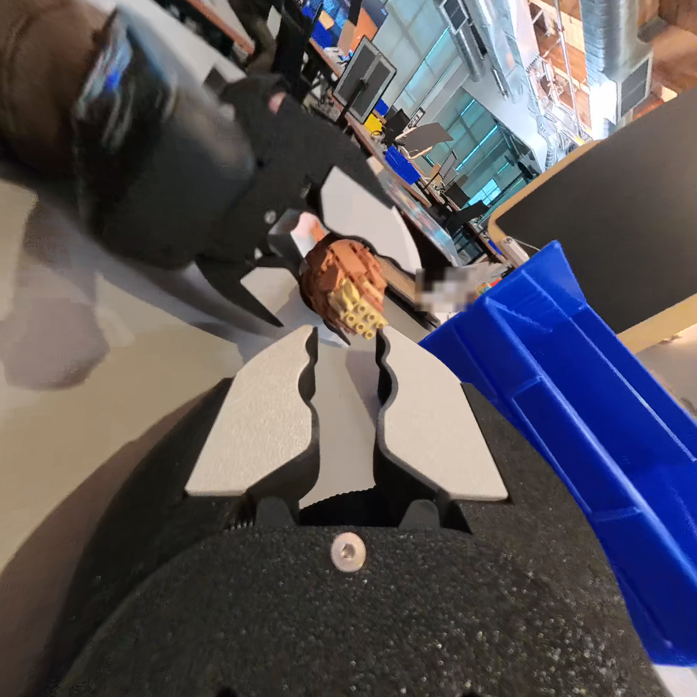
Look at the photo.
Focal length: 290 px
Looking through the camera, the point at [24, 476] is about 11 centimeters away.
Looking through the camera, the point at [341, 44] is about 302 centimeters away.
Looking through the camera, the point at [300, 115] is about 13 centimeters away.
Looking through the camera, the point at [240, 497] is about 6 centimeters away.
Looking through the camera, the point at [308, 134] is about 14 centimeters away.
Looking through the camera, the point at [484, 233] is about 363 centimeters away.
